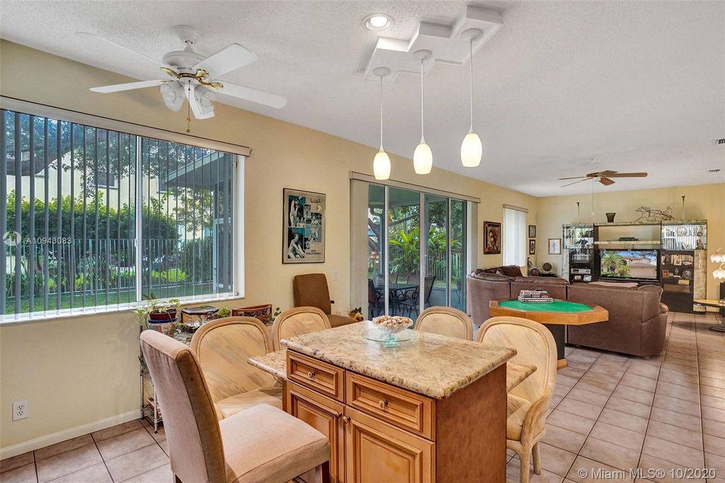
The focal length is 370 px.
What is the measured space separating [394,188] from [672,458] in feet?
13.0

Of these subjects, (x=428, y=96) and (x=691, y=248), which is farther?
(x=691, y=248)

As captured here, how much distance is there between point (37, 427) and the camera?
2.50 metres

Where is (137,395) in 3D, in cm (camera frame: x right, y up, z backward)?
(-179, -123, -294)

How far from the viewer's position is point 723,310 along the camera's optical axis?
6.14 m

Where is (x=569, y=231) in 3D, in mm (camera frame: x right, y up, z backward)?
(4966, 234, -8852)

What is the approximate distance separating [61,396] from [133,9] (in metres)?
2.57

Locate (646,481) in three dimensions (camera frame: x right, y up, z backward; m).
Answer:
(1.70, -1.44, -2.20)

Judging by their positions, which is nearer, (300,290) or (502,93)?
(502,93)

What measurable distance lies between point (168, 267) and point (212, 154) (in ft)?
3.61

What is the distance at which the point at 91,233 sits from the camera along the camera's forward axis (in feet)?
8.98

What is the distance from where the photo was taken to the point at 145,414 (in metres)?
2.94

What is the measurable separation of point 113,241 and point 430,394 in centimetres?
271

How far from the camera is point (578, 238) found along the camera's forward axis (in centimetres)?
870

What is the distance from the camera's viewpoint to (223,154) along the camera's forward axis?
3.50m

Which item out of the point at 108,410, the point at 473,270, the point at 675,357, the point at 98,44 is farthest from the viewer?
the point at 473,270

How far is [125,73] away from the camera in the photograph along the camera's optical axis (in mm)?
2828

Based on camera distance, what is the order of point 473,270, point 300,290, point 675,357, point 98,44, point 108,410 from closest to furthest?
point 98,44, point 108,410, point 300,290, point 675,357, point 473,270

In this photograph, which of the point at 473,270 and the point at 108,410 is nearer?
the point at 108,410

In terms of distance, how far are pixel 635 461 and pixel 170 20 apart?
394 centimetres

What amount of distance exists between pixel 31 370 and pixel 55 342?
8.1 inches

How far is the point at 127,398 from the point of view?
289 centimetres

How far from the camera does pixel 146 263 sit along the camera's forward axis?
3.01m
